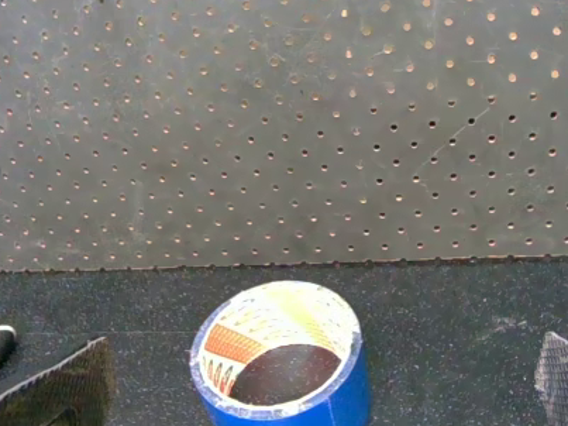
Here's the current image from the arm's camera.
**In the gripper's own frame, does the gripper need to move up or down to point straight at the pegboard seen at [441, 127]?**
Down.

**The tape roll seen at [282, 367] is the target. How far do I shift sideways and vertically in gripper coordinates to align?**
3.0 cm to the left, 15.3 cm down.

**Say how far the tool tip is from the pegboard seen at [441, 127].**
Approximately 23.3 cm.

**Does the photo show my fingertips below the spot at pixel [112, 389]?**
No.

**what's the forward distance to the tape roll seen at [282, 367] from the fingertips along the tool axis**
Approximately 12.9 cm.

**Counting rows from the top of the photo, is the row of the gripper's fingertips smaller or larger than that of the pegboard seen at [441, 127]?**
Larger.

